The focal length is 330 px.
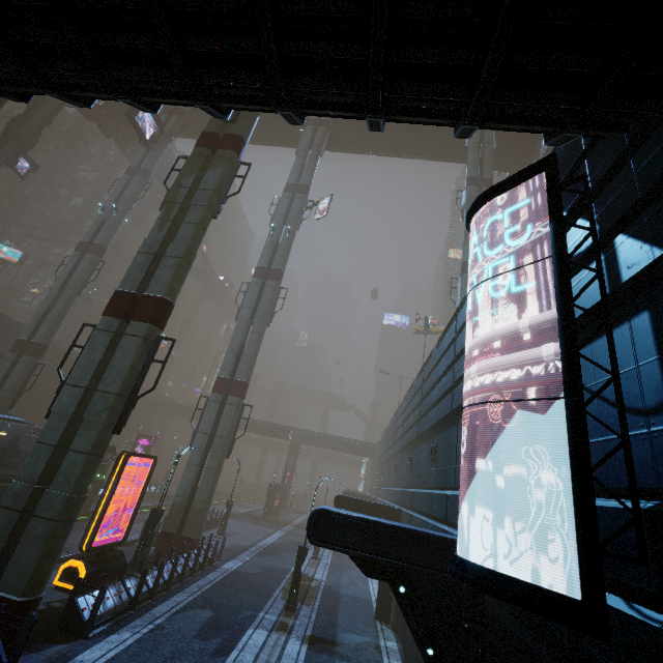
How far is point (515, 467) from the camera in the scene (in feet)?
21.1

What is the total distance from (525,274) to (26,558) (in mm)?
14253

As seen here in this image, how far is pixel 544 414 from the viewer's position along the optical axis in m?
5.71

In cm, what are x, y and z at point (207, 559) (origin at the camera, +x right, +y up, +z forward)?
(-680, -1254, 1820)

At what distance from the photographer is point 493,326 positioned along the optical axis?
711cm

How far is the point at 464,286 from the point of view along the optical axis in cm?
2391

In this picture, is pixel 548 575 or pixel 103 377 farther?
pixel 103 377

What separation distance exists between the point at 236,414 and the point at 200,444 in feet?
8.81

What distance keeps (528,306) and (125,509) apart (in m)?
37.4

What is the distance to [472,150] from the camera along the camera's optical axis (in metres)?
29.8

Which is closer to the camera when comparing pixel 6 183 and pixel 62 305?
pixel 62 305

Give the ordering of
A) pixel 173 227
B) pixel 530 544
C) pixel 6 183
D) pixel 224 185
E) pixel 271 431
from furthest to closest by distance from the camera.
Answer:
pixel 6 183, pixel 271 431, pixel 224 185, pixel 173 227, pixel 530 544

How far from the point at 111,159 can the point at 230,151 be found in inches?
2383

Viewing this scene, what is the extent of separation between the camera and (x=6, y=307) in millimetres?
51531

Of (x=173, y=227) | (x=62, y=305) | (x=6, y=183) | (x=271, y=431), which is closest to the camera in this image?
(x=173, y=227)

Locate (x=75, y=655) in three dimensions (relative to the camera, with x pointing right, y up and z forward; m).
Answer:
(-6.82, -8.61, 8.81)

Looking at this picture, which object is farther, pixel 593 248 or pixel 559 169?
pixel 559 169

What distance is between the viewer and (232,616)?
12930mm

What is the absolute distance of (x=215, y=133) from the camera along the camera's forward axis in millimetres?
15758

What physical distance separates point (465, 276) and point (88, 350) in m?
22.8

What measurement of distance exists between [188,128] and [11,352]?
107 feet

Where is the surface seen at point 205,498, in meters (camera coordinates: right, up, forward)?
(-7.19, -9.56, 18.94)

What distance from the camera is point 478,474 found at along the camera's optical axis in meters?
8.28
